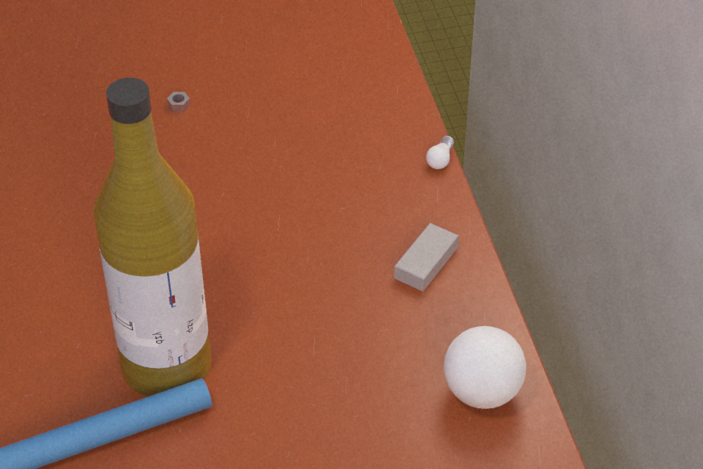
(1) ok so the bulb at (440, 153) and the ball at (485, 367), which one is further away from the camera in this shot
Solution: the bulb
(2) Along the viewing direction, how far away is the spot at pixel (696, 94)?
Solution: 1.37 meters
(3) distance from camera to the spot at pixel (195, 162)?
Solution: 1.45 meters
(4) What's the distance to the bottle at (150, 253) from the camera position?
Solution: 1.13 meters
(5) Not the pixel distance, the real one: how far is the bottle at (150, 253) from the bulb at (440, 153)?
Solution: 0.39 meters
